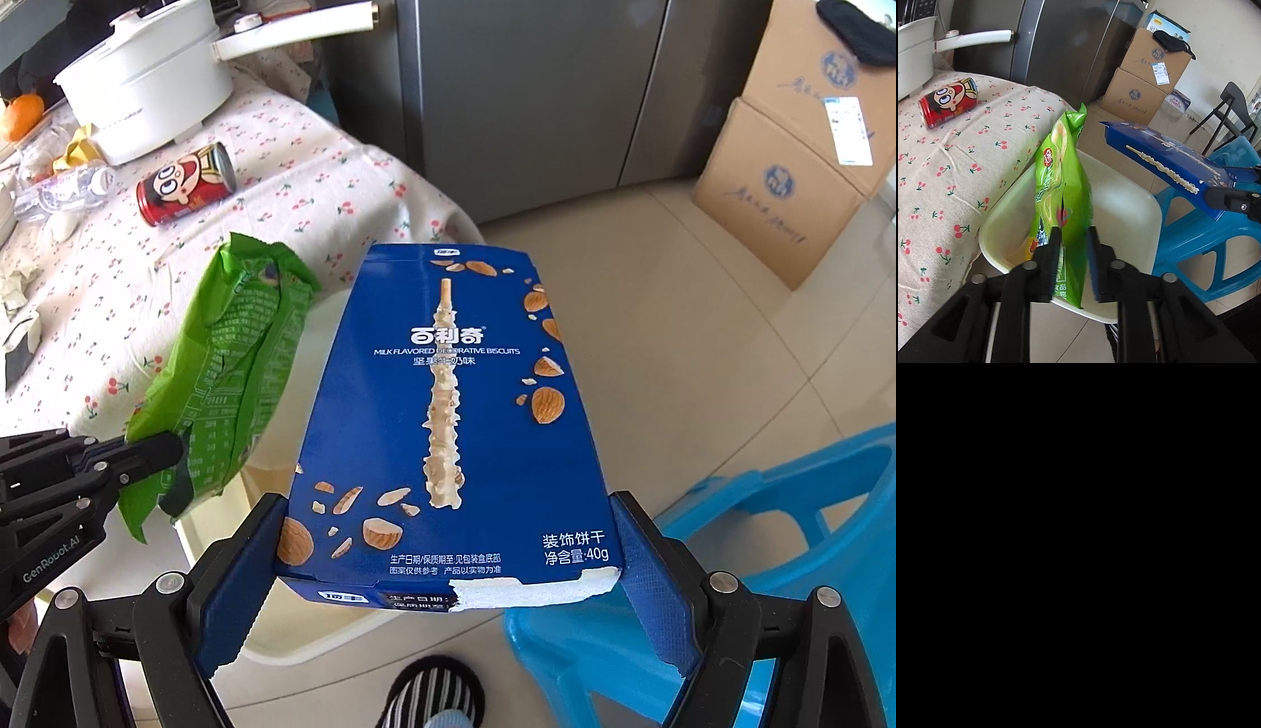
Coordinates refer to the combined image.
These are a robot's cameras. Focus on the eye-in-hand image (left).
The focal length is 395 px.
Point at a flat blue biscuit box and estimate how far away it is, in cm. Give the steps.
Location: (448, 404)
Edge pixels: (308, 426), (588, 426)
Size in pixels = 588 - 308 = 280 px
Actual size ≈ 9.2 cm
Depth = focal length * actual size / size in pixels = 395 * 9.2 / 280 = 13.0 cm
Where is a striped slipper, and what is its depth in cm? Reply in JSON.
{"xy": [431, 694], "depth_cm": 31.8}
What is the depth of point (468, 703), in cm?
31.9
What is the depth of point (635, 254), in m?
0.63
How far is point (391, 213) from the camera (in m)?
0.28
